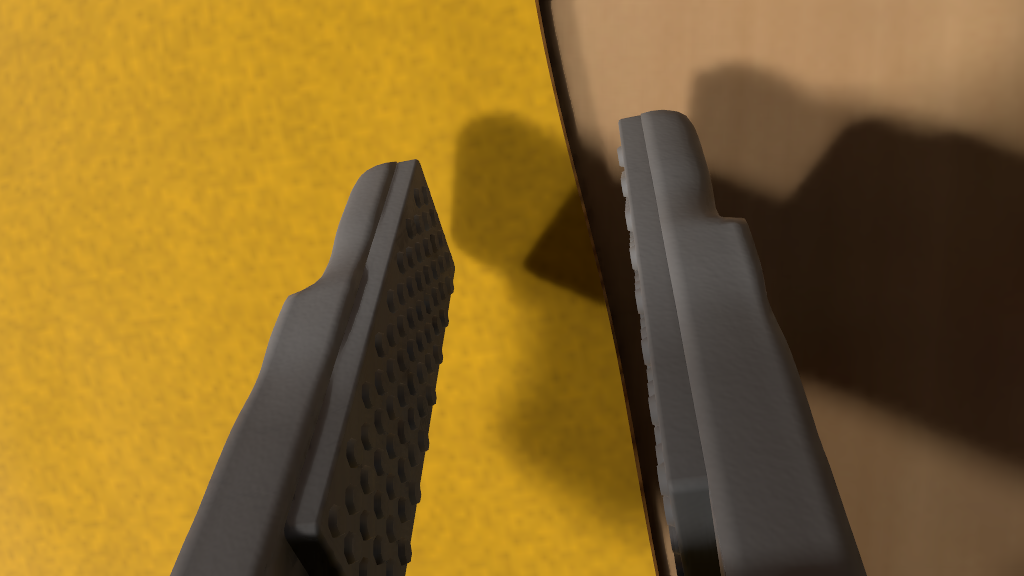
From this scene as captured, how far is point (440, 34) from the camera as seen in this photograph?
15.4 centimetres

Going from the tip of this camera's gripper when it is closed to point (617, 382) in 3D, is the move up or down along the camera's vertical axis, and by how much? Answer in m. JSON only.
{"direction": "down", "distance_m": 0.039}

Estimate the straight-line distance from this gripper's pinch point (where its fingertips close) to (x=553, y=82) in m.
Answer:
0.02

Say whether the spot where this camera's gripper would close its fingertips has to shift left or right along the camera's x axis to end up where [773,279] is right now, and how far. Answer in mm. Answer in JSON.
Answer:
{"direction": "right", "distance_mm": 43}

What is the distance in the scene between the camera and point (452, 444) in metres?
0.16

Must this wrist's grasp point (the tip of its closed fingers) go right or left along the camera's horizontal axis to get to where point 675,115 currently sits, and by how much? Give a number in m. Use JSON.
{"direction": "right", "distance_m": 0.020}

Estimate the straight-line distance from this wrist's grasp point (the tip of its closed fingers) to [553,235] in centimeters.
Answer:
1.5

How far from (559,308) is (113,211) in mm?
95

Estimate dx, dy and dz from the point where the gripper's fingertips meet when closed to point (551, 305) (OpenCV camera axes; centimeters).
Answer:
(0.4, 2.6, 0.8)

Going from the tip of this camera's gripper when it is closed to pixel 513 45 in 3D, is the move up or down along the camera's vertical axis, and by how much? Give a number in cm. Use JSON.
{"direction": "up", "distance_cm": 2.1}

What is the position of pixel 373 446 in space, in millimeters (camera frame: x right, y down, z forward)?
(-15, 17, 90)

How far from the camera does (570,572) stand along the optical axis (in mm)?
155

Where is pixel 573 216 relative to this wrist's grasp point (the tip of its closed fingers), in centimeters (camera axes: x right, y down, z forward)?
(0.7, 1.0, 0.6)

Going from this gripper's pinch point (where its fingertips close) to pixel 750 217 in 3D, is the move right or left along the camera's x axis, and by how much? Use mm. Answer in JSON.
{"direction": "right", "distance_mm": 39}

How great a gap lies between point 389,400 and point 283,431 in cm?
1.6

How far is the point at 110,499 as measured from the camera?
177 mm

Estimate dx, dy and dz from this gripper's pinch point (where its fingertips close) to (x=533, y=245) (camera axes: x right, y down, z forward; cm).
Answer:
(0.0, 1.5, 0.8)

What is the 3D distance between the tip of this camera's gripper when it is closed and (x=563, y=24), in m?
0.03

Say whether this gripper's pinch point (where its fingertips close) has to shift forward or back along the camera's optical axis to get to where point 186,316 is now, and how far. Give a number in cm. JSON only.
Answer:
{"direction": "forward", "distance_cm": 2.6}

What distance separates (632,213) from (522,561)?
82 millimetres
